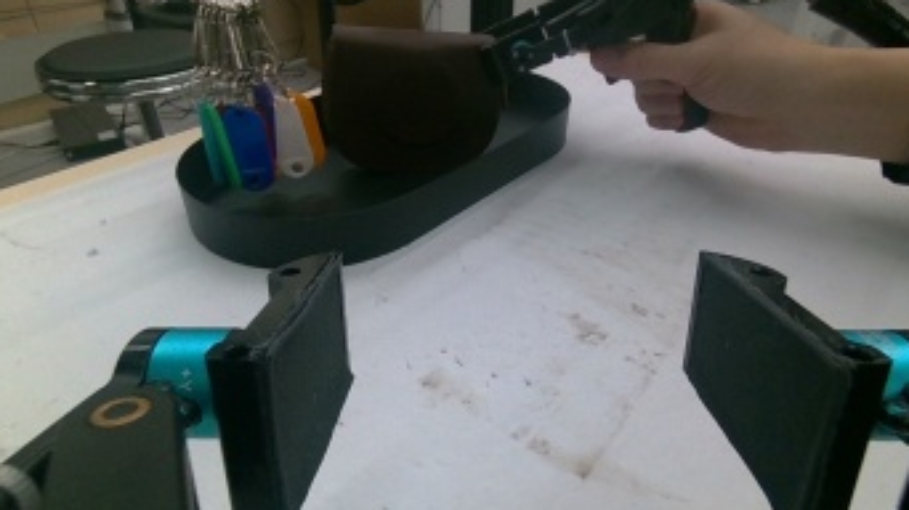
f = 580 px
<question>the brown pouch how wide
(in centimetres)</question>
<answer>10.5cm</answer>
